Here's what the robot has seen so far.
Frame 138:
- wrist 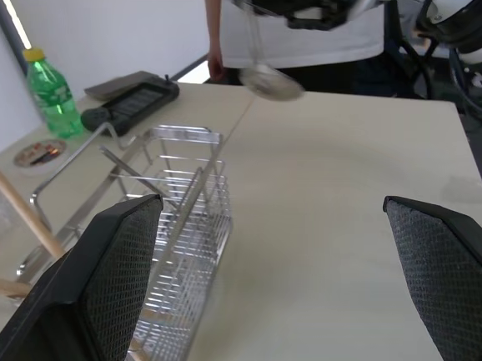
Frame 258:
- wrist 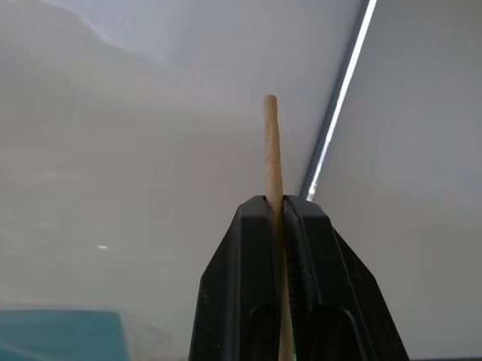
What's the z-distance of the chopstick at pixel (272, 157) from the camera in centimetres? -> 10.6 centimetres
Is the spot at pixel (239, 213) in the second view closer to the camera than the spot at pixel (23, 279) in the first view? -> yes
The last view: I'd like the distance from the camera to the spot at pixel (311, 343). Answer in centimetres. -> 6.3 centimetres
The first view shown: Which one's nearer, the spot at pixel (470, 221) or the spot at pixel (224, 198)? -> the spot at pixel (470, 221)
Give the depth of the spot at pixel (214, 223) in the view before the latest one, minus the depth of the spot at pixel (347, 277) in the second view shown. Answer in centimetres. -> 30.5 centimetres
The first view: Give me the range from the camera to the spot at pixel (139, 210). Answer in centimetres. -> 8.5 centimetres
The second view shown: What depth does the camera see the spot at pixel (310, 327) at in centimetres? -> 6.2 centimetres
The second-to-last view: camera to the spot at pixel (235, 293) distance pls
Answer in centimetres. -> 33.6 centimetres
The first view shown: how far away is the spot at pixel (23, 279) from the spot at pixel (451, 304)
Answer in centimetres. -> 22.5 centimetres
